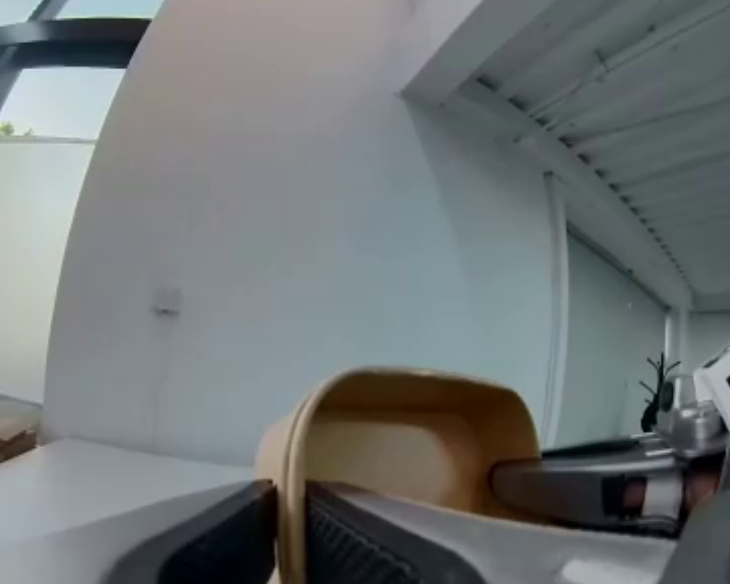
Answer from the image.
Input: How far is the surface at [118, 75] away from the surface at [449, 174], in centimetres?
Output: ~174.0 centimetres.
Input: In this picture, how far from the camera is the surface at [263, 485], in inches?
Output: ~3.3 inches.
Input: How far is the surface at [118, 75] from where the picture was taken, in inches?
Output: ~43.2 inches.
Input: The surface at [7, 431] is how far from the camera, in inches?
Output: ~15.1 inches.
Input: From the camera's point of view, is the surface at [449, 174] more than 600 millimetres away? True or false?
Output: True.
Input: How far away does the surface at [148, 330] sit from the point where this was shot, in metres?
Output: ~0.762 metres.
